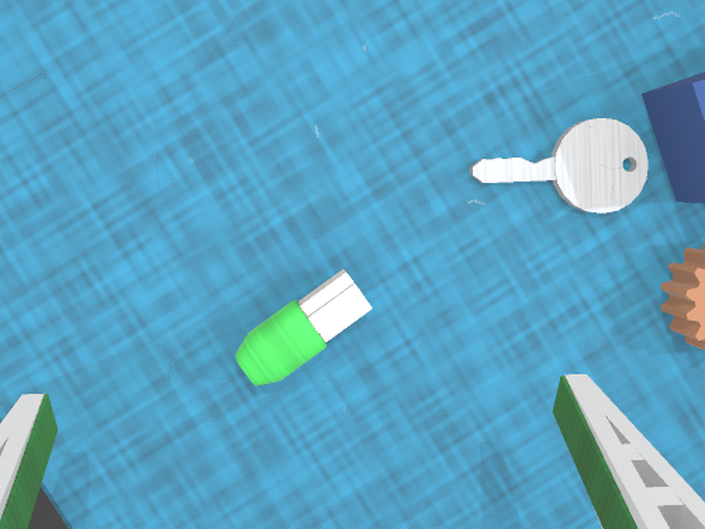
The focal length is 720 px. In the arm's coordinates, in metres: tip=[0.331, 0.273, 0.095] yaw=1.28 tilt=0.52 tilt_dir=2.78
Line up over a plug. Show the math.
Plug: at (300, 329)
Going straight down, the gripper lands at: (293, 350)
Offset right in the image ≈ 0.002 m
Offset up in the image ≈ 0.006 m
Image right, in the arm's axes = (cos(yaw), sin(yaw)) = (cos(1.28), sin(1.28)) = (0.287, 0.958)
Image up, in the arm's axes = (-sin(yaw), cos(yaw)) = (-0.958, 0.287)
Move = offset right * image right + offset up * image up = 0.002 * (0.287, 0.958) + 0.006 * (-0.958, 0.287) = (-0.005, 0.004) m
New position = tip + move = (0.331, 0.273) + (-0.005, 0.004) = (0.326, 0.277) m
Length of the move = sqrt((-0.005)^2 + 0.004^2) = 0.006 m
Lined up before the move (within 0.02 m)? 0.006 < 0.02, so yes
